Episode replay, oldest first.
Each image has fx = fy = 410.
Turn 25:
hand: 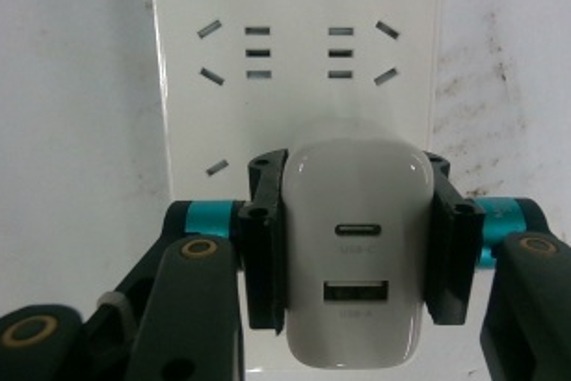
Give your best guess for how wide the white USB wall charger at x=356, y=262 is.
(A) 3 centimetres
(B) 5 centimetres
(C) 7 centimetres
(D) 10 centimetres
A
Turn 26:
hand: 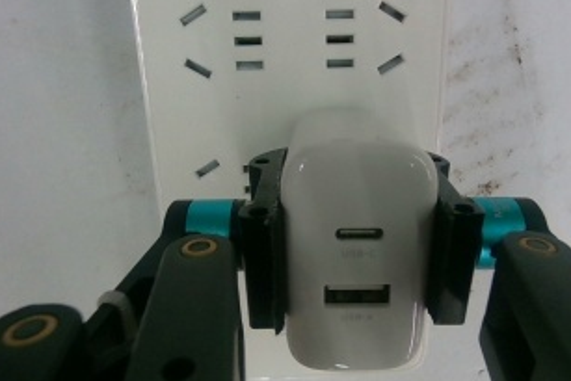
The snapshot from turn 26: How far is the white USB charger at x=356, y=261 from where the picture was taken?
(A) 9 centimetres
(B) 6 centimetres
A
